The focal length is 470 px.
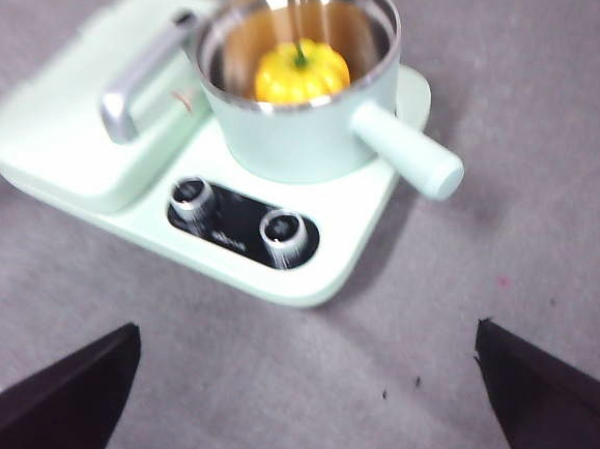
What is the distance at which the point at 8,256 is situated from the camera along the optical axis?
0.454 meters

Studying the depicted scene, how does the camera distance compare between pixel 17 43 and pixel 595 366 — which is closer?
pixel 595 366

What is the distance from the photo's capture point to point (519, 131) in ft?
1.491

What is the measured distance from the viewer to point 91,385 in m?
0.100

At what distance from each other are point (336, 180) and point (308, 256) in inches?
2.87

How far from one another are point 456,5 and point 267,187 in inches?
14.89

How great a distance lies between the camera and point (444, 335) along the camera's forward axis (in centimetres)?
35.5

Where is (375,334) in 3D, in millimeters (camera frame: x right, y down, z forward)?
(59, 86, 363)

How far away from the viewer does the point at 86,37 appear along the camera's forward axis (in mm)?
484

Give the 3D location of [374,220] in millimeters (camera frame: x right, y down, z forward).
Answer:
(59, -3, 370)

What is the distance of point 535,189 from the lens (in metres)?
0.416

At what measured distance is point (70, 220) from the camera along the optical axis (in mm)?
469

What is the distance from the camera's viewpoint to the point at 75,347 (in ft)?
1.286

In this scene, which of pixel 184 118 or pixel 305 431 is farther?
pixel 184 118

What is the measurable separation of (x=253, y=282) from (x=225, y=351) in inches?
2.77

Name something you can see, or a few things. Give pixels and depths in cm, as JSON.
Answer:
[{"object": "open steamer", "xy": [300, 133], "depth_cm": 33.4}, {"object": "pumpkin", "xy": [300, 71], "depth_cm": 37.0}]

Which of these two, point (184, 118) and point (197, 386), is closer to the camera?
point (197, 386)

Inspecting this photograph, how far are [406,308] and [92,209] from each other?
268mm
